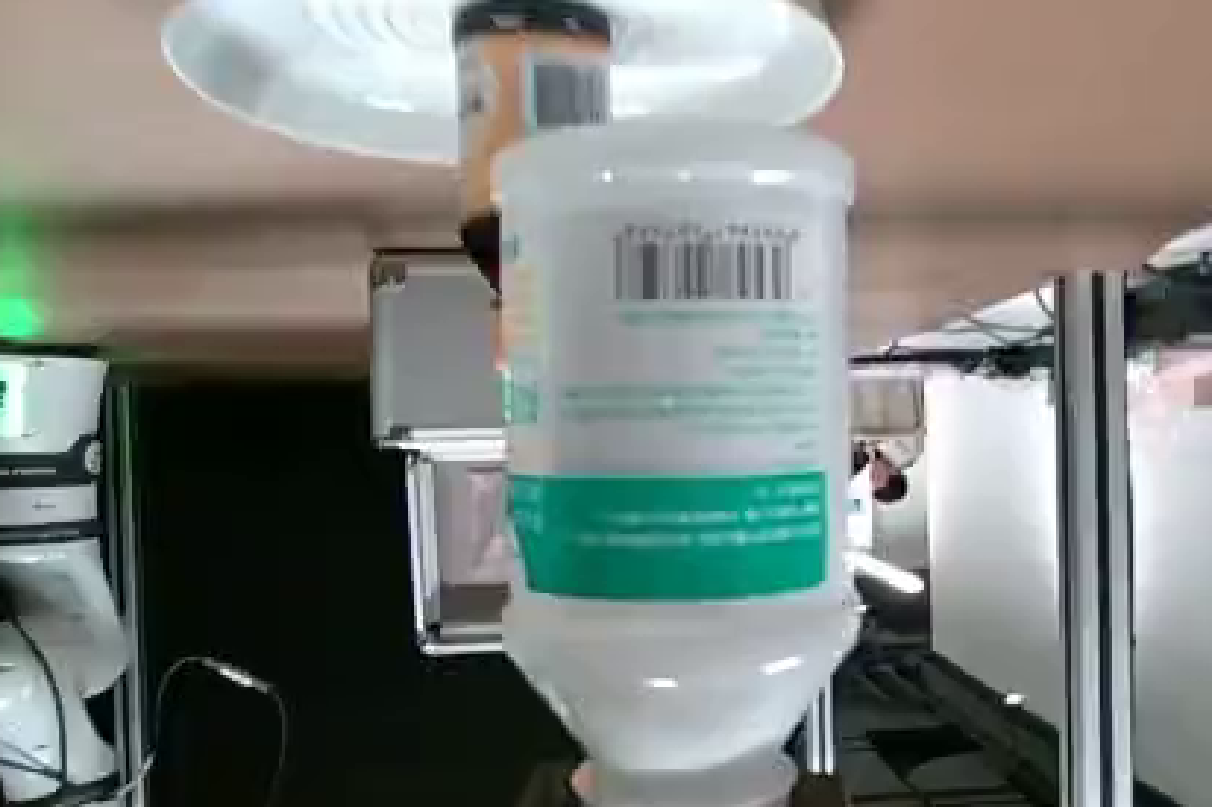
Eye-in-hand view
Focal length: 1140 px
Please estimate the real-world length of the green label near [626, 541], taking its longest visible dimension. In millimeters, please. Around 36mm, longest side.
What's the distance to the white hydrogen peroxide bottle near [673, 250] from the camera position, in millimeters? Roughly 124mm from the viewpoint.
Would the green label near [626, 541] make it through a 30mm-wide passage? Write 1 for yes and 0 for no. 1
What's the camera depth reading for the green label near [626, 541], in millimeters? It's about 125mm away.
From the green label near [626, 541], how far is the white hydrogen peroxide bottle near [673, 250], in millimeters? I'd say 32mm.
